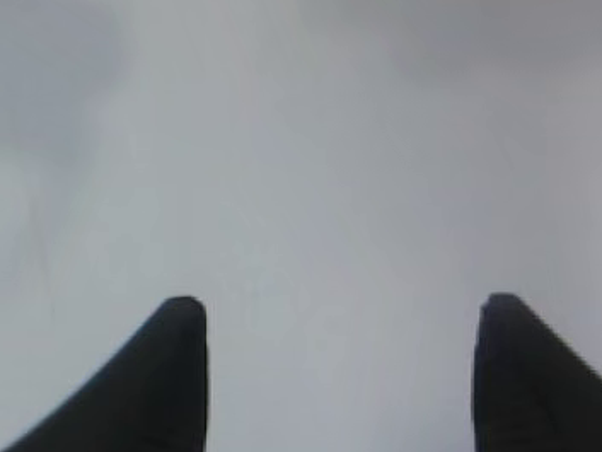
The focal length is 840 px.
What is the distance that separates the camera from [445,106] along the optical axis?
10.29 inches

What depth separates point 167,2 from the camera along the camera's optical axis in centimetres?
23.9

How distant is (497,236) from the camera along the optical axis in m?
0.272

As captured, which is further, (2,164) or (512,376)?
(2,164)

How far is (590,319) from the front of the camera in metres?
0.284

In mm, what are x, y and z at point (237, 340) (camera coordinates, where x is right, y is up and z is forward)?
(-19, -34, 260)

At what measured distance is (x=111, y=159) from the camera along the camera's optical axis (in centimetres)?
24.3

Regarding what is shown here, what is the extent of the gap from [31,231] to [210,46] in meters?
0.073

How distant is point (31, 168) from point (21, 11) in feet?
0.144

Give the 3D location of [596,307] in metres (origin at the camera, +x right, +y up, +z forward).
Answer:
(0.099, -0.027, 0.284)

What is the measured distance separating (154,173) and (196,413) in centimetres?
14.2

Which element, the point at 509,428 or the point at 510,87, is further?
the point at 510,87

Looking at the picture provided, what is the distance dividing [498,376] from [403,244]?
0.160 metres

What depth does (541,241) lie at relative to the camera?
276mm

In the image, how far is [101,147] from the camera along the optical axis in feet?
0.794

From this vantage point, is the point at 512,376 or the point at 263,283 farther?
the point at 263,283

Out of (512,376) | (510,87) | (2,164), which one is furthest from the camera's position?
(510,87)

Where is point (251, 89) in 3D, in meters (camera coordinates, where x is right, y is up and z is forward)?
(-0.015, 0.041, 0.248)

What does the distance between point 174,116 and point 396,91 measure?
6.9cm

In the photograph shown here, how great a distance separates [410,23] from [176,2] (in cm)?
7.2

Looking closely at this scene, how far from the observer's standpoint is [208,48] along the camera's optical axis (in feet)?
0.799

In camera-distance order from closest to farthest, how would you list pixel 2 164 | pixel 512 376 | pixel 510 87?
pixel 512 376 → pixel 2 164 → pixel 510 87

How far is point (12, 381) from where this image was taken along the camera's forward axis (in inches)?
9.77
